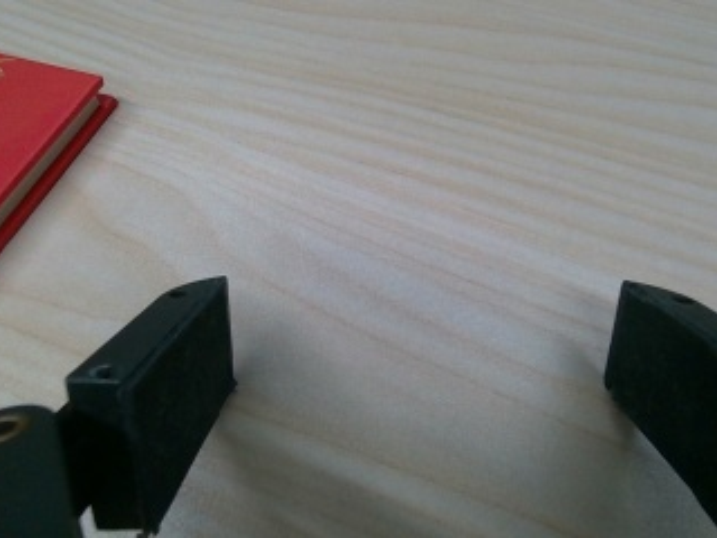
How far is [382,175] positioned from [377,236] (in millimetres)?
19

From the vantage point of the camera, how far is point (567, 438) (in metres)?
0.10

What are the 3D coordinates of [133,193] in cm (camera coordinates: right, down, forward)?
(-5.8, -1.9, 12.8)

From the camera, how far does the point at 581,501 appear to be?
0.09 meters

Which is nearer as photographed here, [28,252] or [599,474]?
[599,474]

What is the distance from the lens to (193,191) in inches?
5.02

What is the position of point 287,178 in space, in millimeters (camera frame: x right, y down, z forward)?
(-19, -24, 129)

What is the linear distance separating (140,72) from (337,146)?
69 millimetres

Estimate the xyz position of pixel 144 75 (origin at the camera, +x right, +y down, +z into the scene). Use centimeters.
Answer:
(-6.6, -6.0, 15.0)

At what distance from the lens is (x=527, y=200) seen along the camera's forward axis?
0.405 feet

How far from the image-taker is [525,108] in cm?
14.0

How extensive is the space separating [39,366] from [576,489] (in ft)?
0.37

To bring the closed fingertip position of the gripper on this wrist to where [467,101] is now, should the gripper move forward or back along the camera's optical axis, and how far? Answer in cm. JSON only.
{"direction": "forward", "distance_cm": 3.0}

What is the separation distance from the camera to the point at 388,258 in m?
0.12

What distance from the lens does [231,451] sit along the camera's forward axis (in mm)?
95

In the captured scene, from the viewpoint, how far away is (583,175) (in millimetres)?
127

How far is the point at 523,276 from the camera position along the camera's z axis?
0.370 feet

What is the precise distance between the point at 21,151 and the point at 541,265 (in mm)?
129

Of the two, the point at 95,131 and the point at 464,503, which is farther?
the point at 95,131

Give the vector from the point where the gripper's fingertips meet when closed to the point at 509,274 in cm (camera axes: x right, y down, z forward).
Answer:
(2.4, -0.5, 0.1)

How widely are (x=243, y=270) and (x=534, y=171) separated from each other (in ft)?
0.26

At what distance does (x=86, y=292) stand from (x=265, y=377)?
0.05m

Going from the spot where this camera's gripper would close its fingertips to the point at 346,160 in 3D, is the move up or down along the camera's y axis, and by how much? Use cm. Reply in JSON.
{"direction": "up", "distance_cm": 3.6}

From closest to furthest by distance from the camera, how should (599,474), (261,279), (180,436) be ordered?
(180,436) → (599,474) → (261,279)

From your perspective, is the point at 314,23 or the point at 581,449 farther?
the point at 314,23

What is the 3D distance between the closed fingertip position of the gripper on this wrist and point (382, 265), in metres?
0.01

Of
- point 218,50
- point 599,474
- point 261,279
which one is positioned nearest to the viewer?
point 599,474
